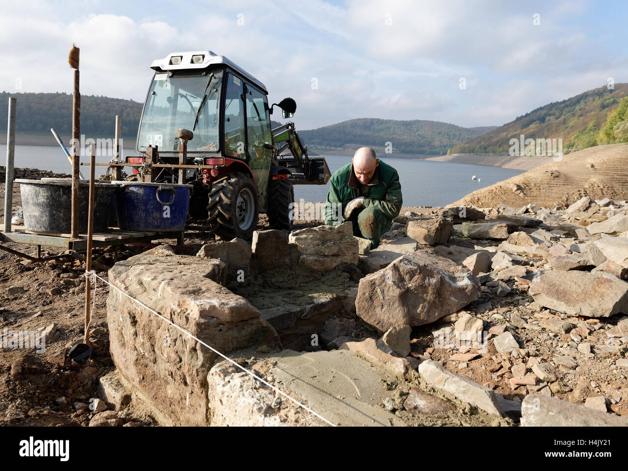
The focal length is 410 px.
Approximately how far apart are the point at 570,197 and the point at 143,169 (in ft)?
38.3

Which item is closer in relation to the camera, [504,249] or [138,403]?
[138,403]

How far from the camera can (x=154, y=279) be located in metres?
2.71

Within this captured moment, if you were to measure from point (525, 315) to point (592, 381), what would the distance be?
2.85ft

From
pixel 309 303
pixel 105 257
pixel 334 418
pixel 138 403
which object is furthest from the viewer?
pixel 105 257

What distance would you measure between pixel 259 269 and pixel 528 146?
29.4 ft

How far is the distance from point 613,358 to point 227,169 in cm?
472

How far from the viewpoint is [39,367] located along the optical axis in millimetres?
2826

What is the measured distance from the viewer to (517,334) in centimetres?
296

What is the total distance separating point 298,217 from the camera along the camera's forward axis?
1019 cm

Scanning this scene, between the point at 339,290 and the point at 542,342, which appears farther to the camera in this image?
the point at 339,290

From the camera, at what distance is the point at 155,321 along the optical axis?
98.2 inches

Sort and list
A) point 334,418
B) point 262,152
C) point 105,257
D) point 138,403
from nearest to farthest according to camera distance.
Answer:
point 334,418 → point 138,403 → point 105,257 → point 262,152

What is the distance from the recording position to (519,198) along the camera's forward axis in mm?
12006

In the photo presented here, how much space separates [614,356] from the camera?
8.59 feet

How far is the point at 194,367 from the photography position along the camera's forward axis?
2238 millimetres

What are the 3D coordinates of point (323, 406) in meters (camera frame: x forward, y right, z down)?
(1.85, 0.04, 0.77)

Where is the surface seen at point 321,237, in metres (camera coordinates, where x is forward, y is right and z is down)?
(4.09, 0.07, 0.02)

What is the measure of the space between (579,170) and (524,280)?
37.4 feet

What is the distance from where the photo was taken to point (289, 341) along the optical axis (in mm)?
3065

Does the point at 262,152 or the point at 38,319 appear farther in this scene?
the point at 262,152

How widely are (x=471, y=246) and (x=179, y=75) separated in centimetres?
498

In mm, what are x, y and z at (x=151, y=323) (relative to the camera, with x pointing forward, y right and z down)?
(2522, -987, 537)
